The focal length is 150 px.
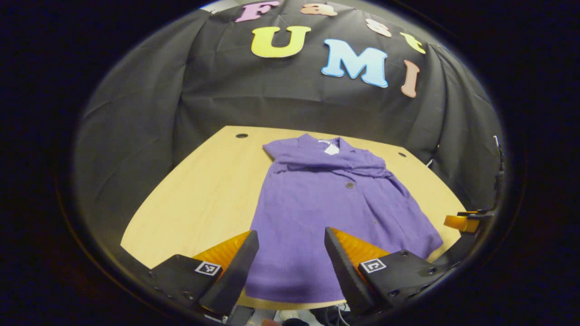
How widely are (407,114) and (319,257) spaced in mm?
972

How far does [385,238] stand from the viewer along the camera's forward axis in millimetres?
221

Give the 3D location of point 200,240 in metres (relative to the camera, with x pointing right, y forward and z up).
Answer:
(-0.162, 0.194, -0.150)

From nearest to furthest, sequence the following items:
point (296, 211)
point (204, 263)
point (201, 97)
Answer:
point (204, 263) → point (296, 211) → point (201, 97)

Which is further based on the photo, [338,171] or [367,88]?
[367,88]

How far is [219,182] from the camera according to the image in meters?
0.347

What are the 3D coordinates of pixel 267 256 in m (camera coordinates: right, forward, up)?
(-0.036, 0.193, -0.165)

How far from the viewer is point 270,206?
294 millimetres

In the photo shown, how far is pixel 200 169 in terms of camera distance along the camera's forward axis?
1.258 feet

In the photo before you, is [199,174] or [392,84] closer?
[199,174]

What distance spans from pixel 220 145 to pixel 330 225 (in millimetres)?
519

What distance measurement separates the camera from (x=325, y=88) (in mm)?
628

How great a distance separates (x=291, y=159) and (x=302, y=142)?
211 millimetres

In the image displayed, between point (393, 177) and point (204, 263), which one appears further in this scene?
point (393, 177)

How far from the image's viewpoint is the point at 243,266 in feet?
0.266

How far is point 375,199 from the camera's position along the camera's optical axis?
32.9 cm

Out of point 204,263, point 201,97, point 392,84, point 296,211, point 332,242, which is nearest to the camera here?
point 204,263

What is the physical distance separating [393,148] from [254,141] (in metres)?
0.847

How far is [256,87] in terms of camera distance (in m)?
0.661

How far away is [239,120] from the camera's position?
0.793 meters

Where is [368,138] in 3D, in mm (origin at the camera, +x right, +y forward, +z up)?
(485, 780, 198)

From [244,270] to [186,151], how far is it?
3.708 ft

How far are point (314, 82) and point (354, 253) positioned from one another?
781 millimetres
